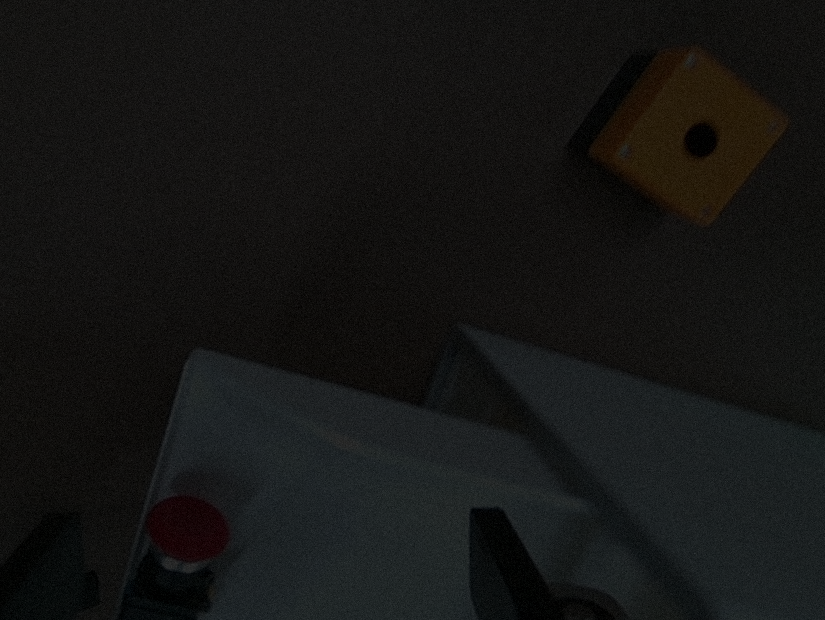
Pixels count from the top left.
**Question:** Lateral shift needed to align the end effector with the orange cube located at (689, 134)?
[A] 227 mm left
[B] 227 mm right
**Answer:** B

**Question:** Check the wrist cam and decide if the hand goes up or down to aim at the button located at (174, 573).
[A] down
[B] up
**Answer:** A

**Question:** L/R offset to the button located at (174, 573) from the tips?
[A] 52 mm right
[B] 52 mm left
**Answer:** B

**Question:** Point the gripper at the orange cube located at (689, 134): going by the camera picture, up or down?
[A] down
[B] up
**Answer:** B

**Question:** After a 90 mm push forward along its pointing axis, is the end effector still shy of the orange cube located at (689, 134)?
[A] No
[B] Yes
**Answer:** B

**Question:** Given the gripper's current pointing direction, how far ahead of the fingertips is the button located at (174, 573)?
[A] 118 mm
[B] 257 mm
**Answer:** A

